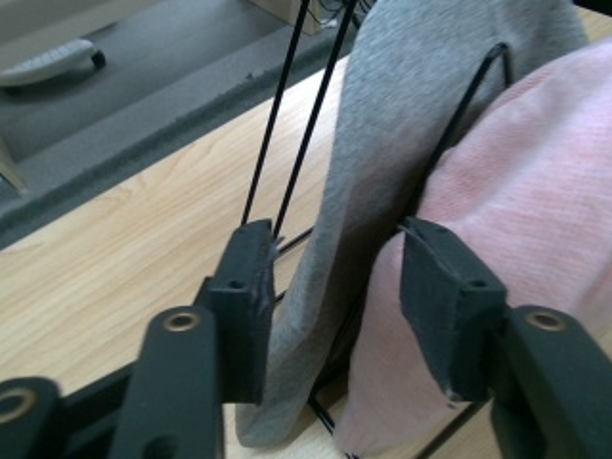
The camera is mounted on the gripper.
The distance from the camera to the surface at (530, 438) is 2.4 inches.
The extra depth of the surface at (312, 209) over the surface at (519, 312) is 10.1 inches.
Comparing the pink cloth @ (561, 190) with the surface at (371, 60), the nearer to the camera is the pink cloth @ (561, 190).
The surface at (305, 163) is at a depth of 14.0 inches.
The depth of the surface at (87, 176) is 48.3 inches.
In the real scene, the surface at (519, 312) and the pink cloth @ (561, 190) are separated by 1.6 inches, point to point.
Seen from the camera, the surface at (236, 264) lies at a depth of 3.3 inches.
